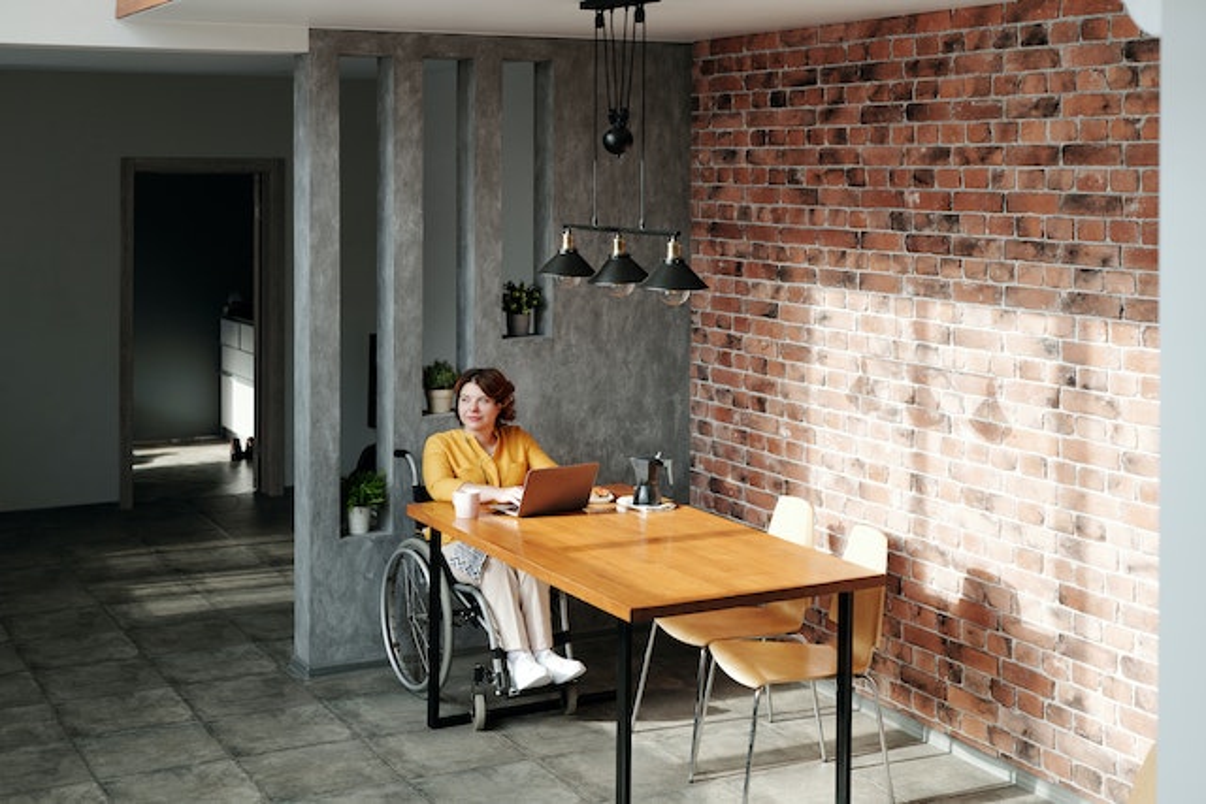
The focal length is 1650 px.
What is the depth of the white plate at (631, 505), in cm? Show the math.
Edges: (615, 502), (676, 507)
Actual size ≈ 21.8 cm
Apparent size = sqrt((676 - 615)^2 + (507 - 502)^2) = 61 px
Distance = focal length * actual size / apparent size = 1650 * 21.8 / 61 = 589.7 cm
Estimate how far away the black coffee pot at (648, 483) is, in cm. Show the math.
Edges: (652, 455), (652, 507)
Actual size ≈ 18.5 cm
Apparent size = 507 - 455 = 52 px
Distance = focal length * actual size / apparent size = 1650 * 18.5 / 52 = 587.0 cm
